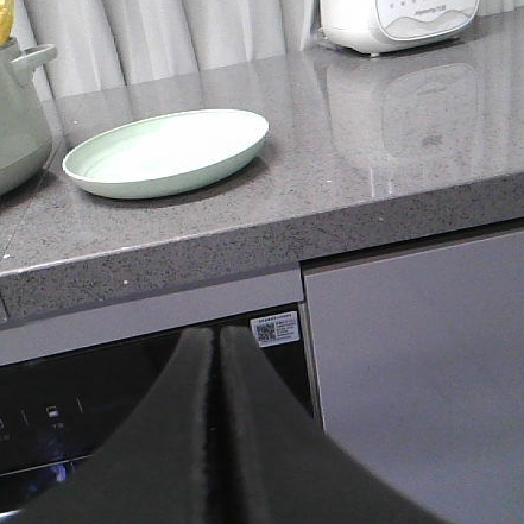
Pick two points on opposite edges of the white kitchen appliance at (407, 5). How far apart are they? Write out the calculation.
Physical size ~ 22.5 cm
Edges: (321, 5), (477, 5)
Size in the image = 477 - 321 = 156 px
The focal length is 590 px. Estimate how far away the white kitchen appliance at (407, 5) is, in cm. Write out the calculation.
Depth = focal length * physical size / size in the image = 590 * 22.5 / 156 = 85.1 cm
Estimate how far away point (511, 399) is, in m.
0.556
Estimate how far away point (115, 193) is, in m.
0.499
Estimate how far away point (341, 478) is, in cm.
6.9
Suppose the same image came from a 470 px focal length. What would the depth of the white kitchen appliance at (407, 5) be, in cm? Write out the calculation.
Depth = focal length * physical size / size in the image = 470 * 22.5 / 156 = 67.8 cm
